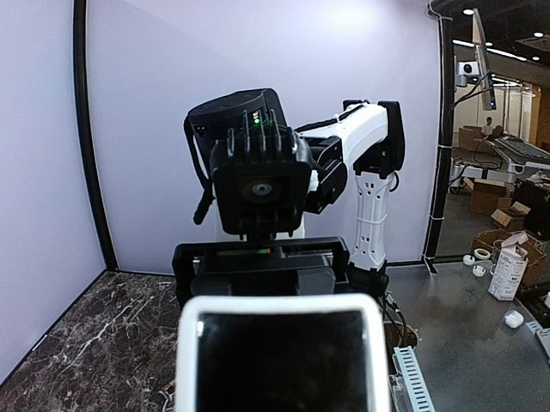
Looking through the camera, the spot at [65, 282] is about 67.0 centimeters away.
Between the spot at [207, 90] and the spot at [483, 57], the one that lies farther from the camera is the spot at [207, 90].
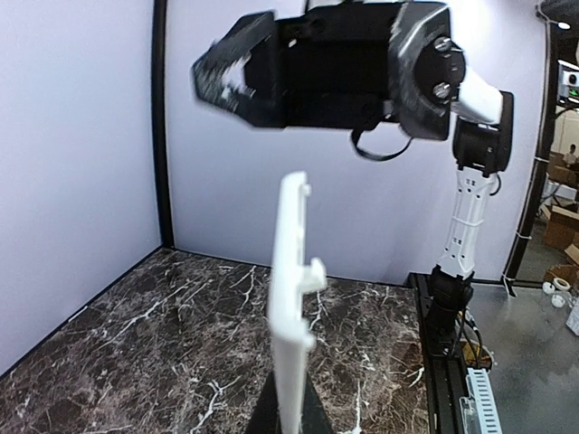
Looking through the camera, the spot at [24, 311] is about 44.4 centimeters away.
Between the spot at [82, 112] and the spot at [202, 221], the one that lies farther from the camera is the spot at [202, 221].
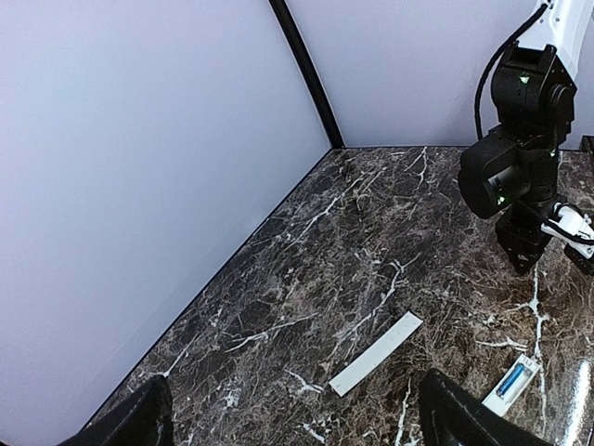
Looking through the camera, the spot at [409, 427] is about 29.6 centimeters away.
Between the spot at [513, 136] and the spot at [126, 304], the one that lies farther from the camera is the spot at [126, 304].
